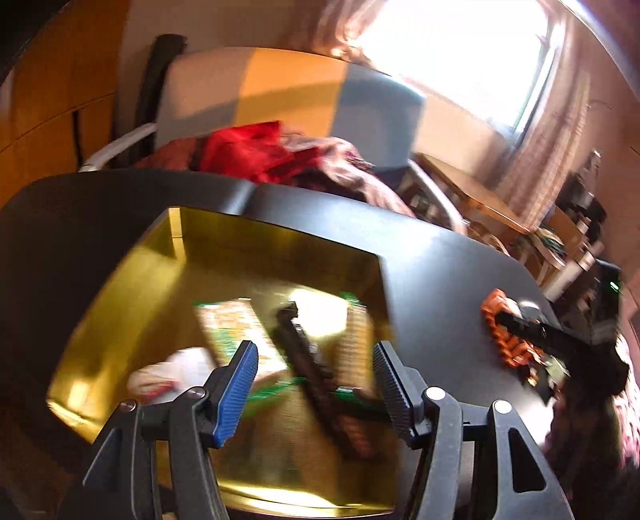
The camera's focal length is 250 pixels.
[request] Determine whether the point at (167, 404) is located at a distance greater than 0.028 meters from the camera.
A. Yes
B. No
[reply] A
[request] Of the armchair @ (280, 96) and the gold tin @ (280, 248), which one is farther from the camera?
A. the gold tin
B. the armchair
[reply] B
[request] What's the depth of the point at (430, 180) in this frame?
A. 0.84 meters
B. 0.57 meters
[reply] A
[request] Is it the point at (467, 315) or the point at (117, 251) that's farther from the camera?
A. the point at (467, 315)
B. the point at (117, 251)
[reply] A
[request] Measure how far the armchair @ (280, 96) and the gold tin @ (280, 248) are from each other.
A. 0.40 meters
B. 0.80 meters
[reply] B
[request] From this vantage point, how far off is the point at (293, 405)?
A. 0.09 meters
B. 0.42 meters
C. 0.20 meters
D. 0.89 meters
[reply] C
